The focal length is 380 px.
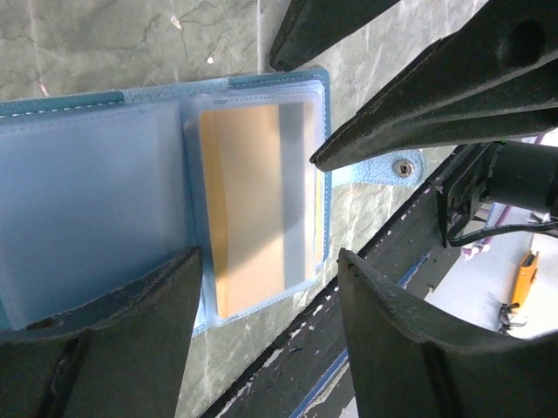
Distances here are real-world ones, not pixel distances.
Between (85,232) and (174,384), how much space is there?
0.173 feet

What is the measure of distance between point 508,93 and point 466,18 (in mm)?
219

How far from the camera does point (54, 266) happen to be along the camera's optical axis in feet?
0.356

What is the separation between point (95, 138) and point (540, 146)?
37.7 cm

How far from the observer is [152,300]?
0.307 feet

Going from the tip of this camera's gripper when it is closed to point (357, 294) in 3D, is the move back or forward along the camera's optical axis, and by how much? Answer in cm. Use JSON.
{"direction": "back", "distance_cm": 4.2}

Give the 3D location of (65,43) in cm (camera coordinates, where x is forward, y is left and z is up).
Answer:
(10.5, 5.9, 4.6)

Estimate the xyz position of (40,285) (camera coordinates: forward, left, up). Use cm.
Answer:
(10.7, 6.8, -2.2)

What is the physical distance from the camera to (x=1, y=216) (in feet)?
0.321

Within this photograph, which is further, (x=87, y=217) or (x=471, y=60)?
(x=87, y=217)

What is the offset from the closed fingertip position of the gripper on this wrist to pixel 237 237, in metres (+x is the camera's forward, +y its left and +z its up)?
(0.001, 0.012, 0.007)

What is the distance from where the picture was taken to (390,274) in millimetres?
293

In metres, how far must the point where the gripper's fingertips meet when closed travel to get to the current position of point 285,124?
0.053

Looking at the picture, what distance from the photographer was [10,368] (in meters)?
0.048

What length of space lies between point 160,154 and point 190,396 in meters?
0.117

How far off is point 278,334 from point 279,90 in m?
0.133

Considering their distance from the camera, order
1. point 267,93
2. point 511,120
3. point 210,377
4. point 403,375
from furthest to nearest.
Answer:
point 210,377, point 267,93, point 511,120, point 403,375

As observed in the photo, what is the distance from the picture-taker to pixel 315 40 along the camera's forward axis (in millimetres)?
143

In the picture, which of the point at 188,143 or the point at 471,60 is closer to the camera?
the point at 471,60

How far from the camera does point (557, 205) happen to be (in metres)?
0.319

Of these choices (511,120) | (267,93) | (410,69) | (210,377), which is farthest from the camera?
(210,377)

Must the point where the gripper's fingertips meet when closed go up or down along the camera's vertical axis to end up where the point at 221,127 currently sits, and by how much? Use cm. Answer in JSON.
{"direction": "up", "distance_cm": 4.7}

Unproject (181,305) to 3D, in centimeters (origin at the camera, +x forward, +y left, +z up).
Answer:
(12.0, 3.1, -3.1)

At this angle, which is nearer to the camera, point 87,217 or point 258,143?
point 87,217

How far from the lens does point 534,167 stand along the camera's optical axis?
0.332 metres

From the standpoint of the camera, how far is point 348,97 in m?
0.201

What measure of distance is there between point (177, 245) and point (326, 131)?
0.095 meters
